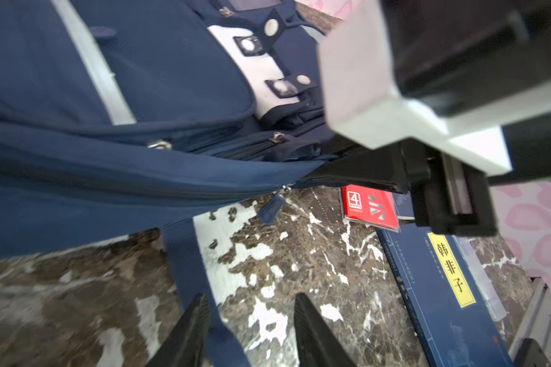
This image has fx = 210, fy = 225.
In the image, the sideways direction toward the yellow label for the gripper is right.
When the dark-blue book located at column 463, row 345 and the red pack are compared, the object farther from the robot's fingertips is the dark-blue book.
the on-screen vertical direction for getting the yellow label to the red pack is up
